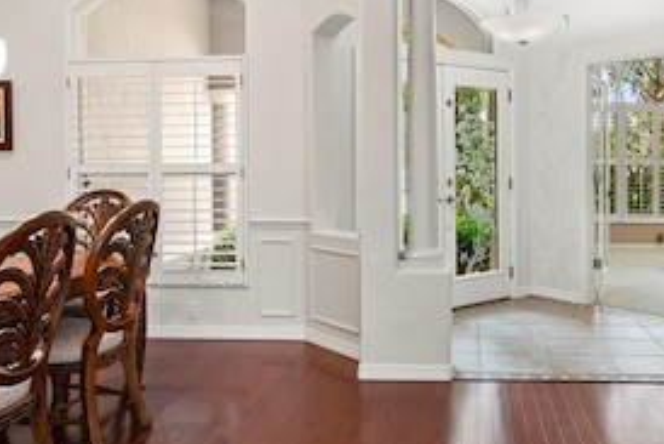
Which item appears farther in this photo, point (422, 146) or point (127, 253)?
point (422, 146)

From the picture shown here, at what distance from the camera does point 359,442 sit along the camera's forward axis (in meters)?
3.18

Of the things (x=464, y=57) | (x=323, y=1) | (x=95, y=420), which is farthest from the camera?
(x=464, y=57)

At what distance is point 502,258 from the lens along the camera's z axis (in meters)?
6.06

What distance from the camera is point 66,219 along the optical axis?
2503 mm

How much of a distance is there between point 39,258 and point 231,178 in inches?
102

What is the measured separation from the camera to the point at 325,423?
11.3 ft

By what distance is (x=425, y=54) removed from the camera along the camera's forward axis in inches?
155

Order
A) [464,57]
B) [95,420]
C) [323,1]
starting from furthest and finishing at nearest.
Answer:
[464,57] → [323,1] → [95,420]

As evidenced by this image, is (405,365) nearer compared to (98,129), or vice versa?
(405,365)

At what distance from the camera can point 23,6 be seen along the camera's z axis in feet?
16.9

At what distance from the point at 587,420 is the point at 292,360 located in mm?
1916

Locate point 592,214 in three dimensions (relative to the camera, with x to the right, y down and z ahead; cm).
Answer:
(227, -7, 572)

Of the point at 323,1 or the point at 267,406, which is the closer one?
the point at 267,406

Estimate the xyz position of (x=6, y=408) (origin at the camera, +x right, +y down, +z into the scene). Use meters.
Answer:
(-1.08, 0.62, 2.55)

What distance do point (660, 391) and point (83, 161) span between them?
412cm

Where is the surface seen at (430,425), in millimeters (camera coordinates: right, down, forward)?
(488, 959, 3338)

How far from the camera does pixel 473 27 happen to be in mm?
6061

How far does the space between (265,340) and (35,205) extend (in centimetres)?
194

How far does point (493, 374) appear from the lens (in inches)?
159

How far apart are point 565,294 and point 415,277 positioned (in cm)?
248

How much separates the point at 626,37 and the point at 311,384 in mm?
3648

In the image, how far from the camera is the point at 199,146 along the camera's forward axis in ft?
16.5
